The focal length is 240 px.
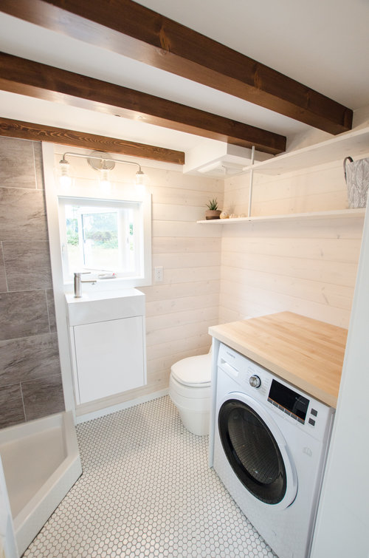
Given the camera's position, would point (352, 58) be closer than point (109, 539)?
Yes

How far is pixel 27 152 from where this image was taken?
154cm

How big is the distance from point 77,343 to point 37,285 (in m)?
0.52

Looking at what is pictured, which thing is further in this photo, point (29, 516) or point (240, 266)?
point (240, 266)

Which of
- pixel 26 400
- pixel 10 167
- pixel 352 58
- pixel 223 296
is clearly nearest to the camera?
pixel 352 58

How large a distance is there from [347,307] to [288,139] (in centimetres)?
118

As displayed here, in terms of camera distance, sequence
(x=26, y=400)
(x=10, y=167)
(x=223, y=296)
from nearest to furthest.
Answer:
(x=10, y=167)
(x=26, y=400)
(x=223, y=296)

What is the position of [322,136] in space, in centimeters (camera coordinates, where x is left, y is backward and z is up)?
(-84, -144, 86)

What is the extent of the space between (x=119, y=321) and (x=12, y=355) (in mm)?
789

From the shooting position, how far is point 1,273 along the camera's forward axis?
1.57 metres

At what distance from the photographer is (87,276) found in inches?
75.5

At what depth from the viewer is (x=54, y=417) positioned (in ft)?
6.20

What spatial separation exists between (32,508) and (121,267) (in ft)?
5.11

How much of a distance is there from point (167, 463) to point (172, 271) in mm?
1439

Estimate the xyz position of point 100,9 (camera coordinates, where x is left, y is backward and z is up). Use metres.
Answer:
(0.24, -0.67, 0.76)

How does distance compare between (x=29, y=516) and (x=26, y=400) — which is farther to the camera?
(x=26, y=400)

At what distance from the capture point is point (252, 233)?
6.58 feet

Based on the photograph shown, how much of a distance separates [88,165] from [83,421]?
205cm

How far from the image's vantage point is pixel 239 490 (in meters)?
1.30

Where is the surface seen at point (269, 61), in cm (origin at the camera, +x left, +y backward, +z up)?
(-34, -95, 87)

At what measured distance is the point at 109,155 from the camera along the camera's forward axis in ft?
5.77

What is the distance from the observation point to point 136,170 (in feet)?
6.21

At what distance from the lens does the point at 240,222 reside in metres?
1.95
